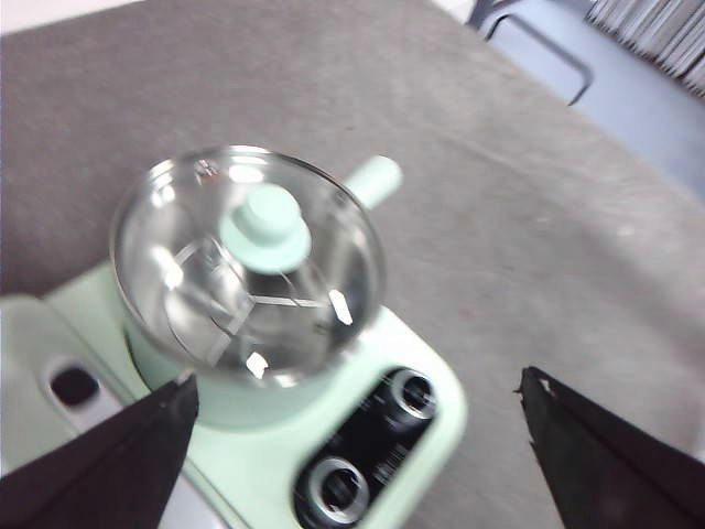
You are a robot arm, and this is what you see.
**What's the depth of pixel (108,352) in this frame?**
32.0 cm

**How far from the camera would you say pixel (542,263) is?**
57.4 cm

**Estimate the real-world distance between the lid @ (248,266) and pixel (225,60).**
42.1 cm

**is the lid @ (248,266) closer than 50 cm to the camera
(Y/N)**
Y

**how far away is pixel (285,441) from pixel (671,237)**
60.2 cm

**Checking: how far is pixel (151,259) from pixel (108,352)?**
8.9 cm

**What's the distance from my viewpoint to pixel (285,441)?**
32.5 cm

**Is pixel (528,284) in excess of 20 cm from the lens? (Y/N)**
Y

